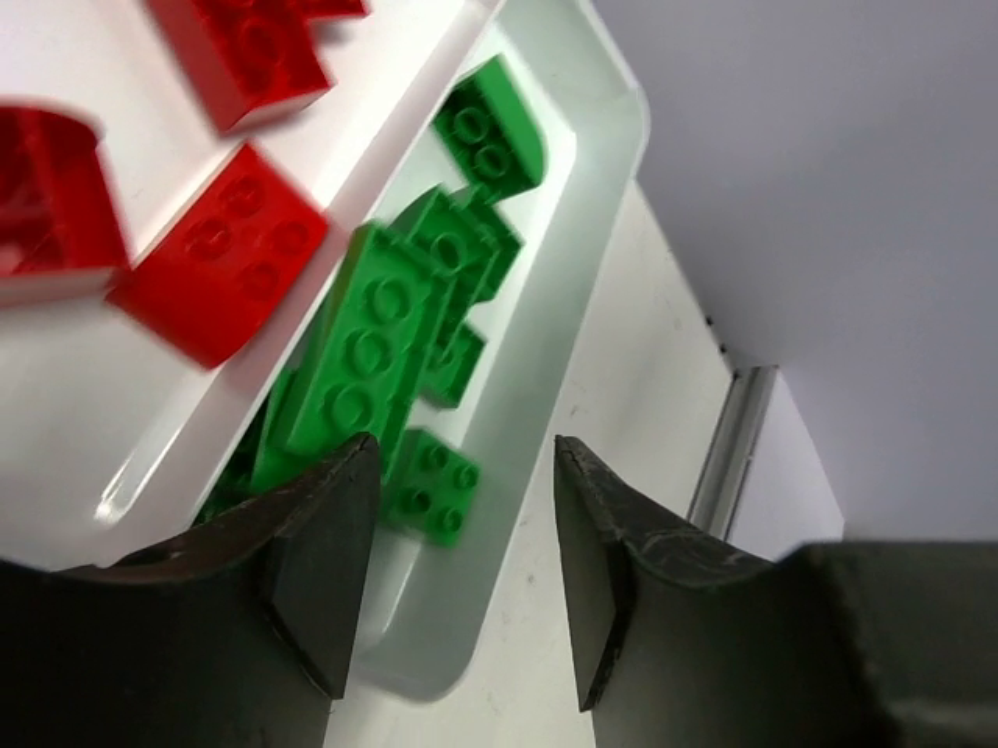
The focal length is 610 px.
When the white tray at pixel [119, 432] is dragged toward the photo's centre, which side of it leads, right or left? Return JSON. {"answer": "right"}
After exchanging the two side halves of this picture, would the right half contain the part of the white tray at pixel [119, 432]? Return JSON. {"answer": "yes"}
